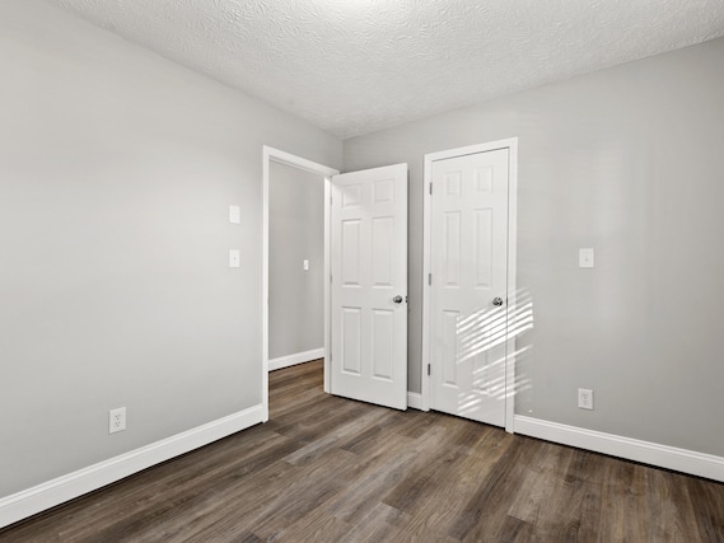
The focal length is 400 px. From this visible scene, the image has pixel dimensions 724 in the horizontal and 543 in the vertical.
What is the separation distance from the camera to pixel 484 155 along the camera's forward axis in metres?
2.99

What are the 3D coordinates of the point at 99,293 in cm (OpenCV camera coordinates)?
(-140, 12, 214)

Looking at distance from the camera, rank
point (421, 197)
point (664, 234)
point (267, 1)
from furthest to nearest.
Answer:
1. point (421, 197)
2. point (664, 234)
3. point (267, 1)

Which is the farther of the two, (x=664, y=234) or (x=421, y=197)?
(x=421, y=197)

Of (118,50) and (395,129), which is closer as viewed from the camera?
(118,50)

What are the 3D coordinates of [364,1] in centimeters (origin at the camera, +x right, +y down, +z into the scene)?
(1, -130, 190)

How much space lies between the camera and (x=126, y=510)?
6.35 feet

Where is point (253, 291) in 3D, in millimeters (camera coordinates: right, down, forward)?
(-812, 153, 2986)

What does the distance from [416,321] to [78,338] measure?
2.33 meters

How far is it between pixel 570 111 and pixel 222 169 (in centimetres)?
240

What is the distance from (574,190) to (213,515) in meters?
2.82

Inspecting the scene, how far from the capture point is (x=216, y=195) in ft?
8.93

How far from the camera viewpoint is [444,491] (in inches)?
82.8

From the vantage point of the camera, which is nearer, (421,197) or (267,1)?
(267,1)

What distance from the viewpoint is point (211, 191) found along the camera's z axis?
2.69 metres

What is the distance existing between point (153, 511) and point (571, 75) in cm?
349

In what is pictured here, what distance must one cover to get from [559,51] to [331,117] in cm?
174

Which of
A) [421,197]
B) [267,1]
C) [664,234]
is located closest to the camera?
[267,1]

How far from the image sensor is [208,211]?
2.67m

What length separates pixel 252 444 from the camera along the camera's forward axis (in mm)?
2679

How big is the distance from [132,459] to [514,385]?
2.47 meters

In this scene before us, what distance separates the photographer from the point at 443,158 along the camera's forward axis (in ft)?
10.5

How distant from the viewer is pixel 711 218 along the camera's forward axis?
219cm
